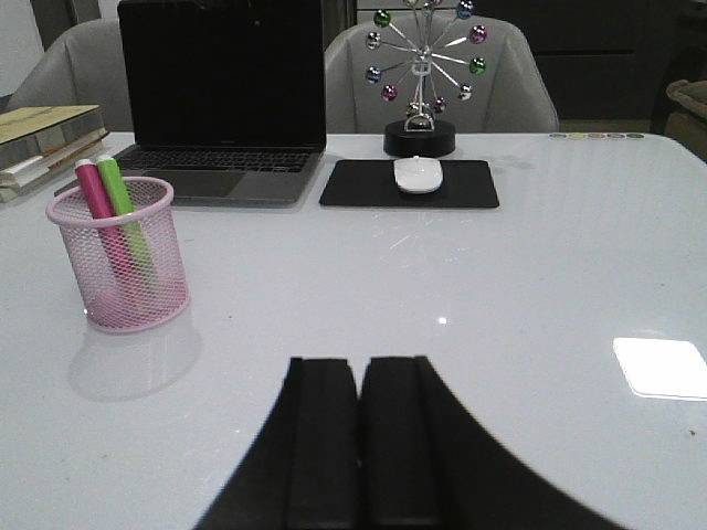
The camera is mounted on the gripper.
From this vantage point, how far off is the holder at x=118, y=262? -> 40.0 cm.
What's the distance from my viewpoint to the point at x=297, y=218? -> 60.5 cm.
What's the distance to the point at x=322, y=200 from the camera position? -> 64.2 cm.
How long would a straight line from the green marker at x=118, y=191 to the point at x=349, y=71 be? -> 68.4 cm.
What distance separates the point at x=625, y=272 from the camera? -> 47.9 cm.
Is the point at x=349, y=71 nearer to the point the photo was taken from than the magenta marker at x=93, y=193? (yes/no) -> No.
